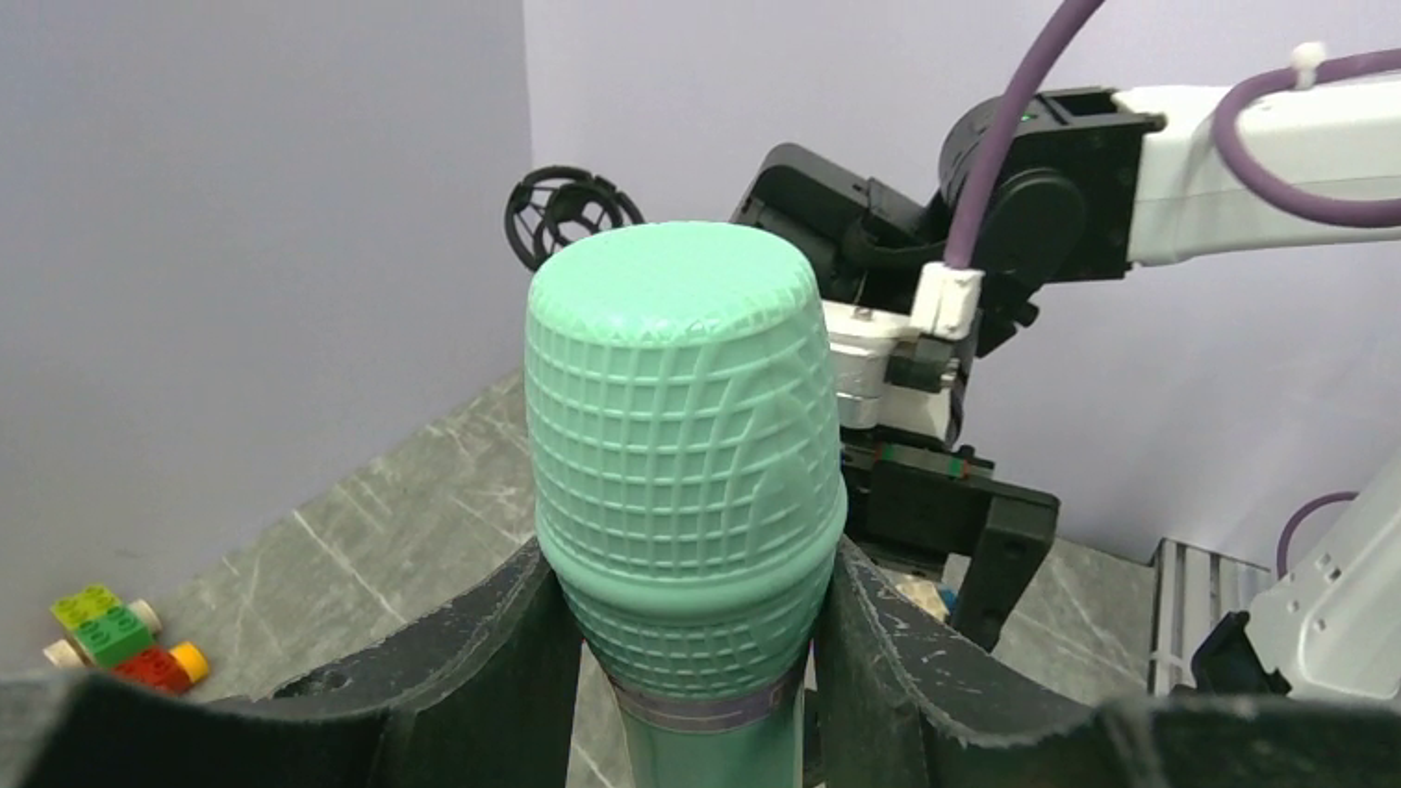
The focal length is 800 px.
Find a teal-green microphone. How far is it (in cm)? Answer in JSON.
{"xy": [679, 379], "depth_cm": 8.9}
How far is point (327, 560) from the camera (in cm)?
65.5
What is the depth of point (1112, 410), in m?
0.718
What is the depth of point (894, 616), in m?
0.100
